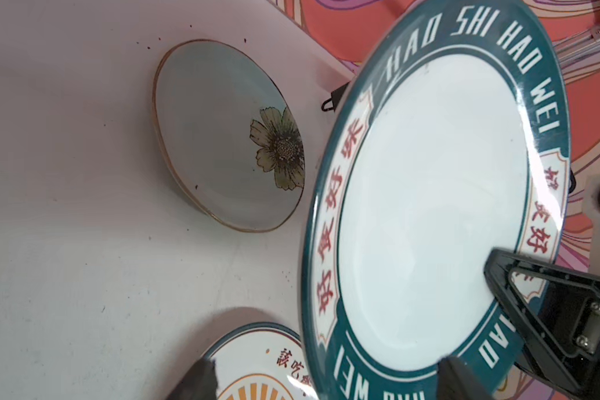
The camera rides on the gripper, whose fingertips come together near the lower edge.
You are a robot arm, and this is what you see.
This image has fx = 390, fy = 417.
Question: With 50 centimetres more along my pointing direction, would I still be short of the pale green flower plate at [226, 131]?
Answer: No.

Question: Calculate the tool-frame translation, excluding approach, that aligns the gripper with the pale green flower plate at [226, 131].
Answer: Left: 10.7 centimetres, then down: 7.3 centimetres.

